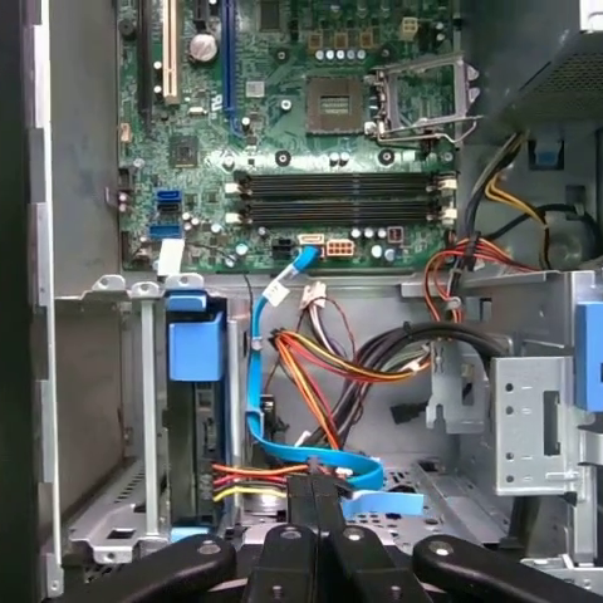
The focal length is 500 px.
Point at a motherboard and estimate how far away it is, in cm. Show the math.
Pixel: (289, 124)
Edges: (118, 136), (456, 136)
Size in pixels = 456 - 118 = 338 px
Real size ≈ 24.2 cm
Depth = focal length × real size / size in pixels = 500 × 24.2 / 338 = 35.8 cm
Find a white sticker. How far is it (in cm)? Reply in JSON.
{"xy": [170, 263], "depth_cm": 30.2}
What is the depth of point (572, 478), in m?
0.22
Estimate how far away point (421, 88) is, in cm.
35.8
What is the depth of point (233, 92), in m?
0.35
